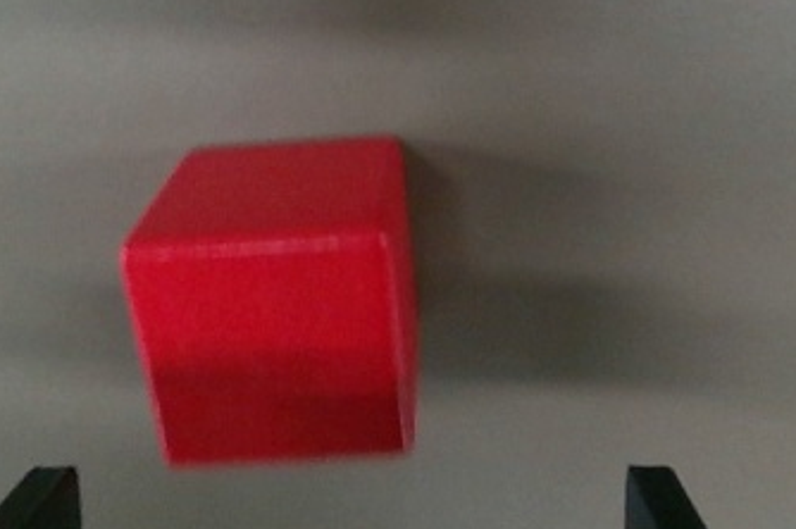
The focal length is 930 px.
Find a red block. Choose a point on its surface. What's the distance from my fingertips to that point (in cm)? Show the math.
Where the fingertips would meet: pixel (354, 488), depth ≈ 16.4 cm
Red block: pixel (270, 289), depth ≈ 16.7 cm
Forward = object depth − fingertip depth = 16.7 − 16.4 = 0.3 cm
Right of the fingertips ≈ -1.5 cm
Down from the fingertips ≈ -3.5 cm
Total distance = √(forward² + right² + down²) = √(0.3² + (-1.5)² + (-3.5)²) = 3.8 cm
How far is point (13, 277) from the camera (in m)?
0.221
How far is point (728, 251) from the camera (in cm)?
21.4
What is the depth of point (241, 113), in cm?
20.5
